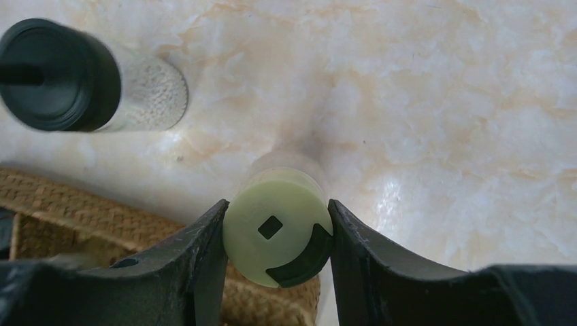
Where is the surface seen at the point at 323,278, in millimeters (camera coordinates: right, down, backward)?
(32, 105, -271)

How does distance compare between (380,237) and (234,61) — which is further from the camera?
(234,61)

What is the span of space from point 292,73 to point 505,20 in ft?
0.550

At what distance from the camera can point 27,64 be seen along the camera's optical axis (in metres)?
0.153

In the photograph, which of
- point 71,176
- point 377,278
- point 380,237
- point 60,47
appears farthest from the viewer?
point 71,176

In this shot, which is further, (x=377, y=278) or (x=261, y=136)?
(x=261, y=136)

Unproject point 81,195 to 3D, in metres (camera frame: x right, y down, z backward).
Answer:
(-0.191, 0.028, -0.268)

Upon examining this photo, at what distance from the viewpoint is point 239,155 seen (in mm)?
265

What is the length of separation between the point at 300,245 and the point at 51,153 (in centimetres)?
30.0

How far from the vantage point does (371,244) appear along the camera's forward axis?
3.50 inches

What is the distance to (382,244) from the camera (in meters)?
0.090

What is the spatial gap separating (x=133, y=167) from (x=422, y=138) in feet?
0.867

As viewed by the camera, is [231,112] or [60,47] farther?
[231,112]

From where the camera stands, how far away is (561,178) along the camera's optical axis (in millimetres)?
230

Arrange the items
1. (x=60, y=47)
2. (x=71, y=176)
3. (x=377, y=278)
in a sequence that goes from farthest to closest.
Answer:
(x=71, y=176), (x=60, y=47), (x=377, y=278)

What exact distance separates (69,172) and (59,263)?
0.415 ft

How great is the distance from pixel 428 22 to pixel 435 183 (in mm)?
128

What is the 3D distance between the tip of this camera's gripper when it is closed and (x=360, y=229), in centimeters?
5.5

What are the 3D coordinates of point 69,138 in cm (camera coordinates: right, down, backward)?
(-21.6, -2.6, -28.7)

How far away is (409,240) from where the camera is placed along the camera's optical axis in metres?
0.254

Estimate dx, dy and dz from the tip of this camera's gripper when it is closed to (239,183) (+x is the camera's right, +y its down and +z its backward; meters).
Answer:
(-0.041, -0.004, -0.119)

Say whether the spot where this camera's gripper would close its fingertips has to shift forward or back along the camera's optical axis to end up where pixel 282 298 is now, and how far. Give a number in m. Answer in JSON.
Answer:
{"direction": "forward", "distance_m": 0.060}

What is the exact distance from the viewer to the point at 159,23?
25.8 cm

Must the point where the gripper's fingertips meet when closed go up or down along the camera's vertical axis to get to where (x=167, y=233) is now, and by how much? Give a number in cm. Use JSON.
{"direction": "down", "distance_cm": 3.8}

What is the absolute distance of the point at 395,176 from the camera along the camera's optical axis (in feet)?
0.814

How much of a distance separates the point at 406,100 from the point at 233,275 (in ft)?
0.639

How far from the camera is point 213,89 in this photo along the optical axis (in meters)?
0.260
